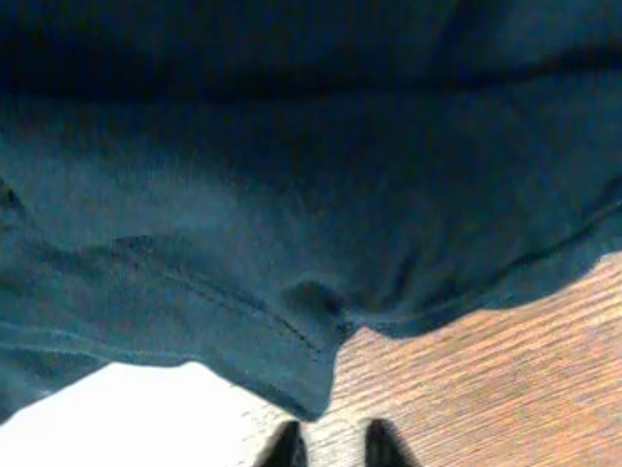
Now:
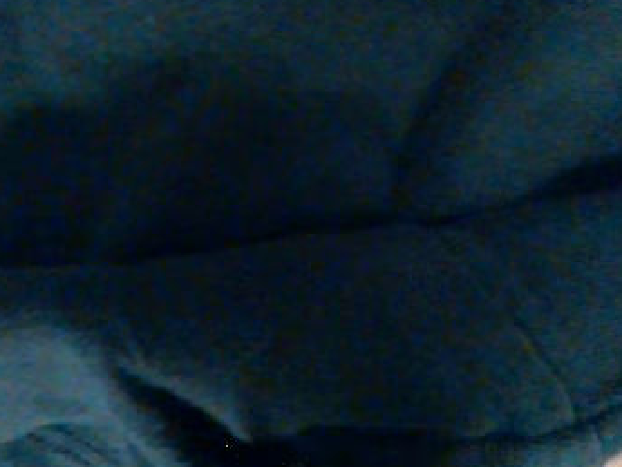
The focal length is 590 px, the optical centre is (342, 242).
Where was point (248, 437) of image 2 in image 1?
moved
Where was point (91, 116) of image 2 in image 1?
out of view
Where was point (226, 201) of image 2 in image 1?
[305, 33]
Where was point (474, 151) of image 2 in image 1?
[494, 20]
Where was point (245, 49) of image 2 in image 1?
out of view
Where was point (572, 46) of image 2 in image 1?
out of view
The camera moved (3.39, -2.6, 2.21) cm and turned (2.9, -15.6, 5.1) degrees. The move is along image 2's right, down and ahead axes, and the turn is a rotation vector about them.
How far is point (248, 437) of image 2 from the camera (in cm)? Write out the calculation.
Same point in image 1: it moved, so can't triangulate
Depth by eye ≈ 8.5 cm
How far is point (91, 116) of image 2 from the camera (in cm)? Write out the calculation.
Same point in image 1: out of view, so can't triangulate
Depth by eye ≈ 7.8 cm
